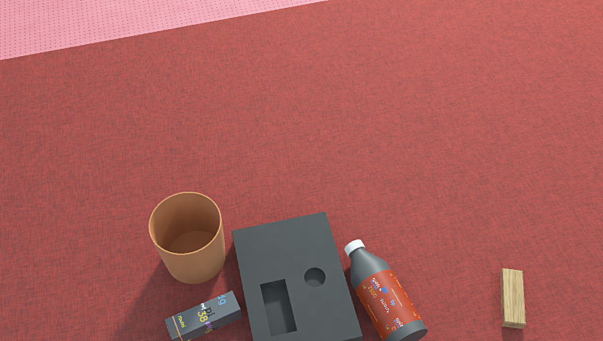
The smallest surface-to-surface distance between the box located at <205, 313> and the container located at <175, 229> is 1.7 inches.
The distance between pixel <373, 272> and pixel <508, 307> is 8.3 inches.
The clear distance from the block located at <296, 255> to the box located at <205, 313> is 0.4 inches.
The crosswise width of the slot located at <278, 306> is 1.5 inches.
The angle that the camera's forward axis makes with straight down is 34°.
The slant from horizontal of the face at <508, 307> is 2°.
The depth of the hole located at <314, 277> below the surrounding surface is 0.4 inches.
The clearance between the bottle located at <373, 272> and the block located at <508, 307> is 4.7 inches.
